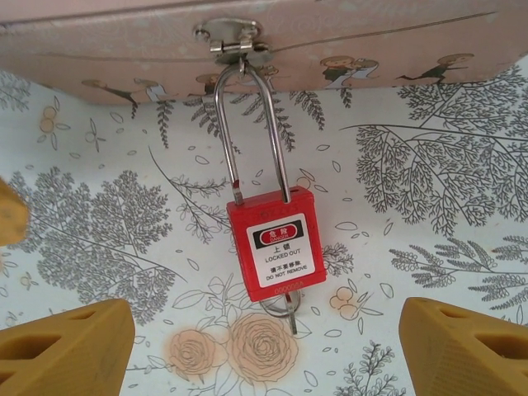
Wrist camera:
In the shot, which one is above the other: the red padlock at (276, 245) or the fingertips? the red padlock at (276, 245)
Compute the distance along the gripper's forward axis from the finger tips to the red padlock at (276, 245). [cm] ~5.3 cm
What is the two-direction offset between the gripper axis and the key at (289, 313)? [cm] right by 1.3 cm, down by 6.3 cm
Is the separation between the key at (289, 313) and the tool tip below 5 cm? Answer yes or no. no
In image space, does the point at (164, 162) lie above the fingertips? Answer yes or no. yes
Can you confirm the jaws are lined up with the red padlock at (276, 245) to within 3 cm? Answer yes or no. yes
